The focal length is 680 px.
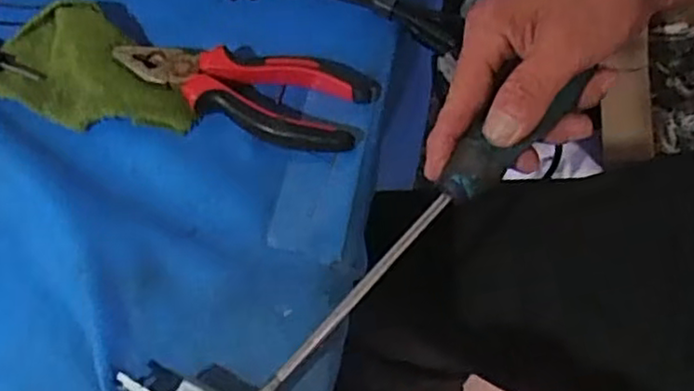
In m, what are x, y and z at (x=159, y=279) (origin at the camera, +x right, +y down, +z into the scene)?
(-0.099, 0.043, 0.366)

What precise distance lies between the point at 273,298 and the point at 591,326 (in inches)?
9.04

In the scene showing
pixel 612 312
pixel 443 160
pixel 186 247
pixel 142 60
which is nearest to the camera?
pixel 443 160

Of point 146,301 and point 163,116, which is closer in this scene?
point 146,301

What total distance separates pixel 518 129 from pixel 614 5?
0.233 feet

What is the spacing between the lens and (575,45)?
1.001ft

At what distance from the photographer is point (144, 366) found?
35.2cm

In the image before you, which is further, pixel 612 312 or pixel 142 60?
pixel 612 312

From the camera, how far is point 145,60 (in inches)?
16.28

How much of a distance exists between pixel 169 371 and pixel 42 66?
0.704ft

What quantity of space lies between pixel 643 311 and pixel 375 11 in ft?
0.871

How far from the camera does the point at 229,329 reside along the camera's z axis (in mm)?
356

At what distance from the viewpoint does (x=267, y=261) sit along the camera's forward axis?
370mm

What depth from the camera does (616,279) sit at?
1.518 ft

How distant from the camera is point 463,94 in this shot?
335 millimetres

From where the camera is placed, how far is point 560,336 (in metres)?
0.467

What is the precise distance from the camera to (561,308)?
1.534ft

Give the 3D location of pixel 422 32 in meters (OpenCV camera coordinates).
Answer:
(0.049, -0.106, 0.431)

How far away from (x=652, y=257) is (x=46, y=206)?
382 millimetres

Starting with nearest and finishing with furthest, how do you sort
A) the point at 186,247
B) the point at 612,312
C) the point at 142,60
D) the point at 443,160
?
the point at 443,160, the point at 186,247, the point at 142,60, the point at 612,312

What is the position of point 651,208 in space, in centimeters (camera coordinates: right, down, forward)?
(20.8, 0.8, 46.2)

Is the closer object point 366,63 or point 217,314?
point 217,314

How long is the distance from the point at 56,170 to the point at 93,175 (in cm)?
2.1
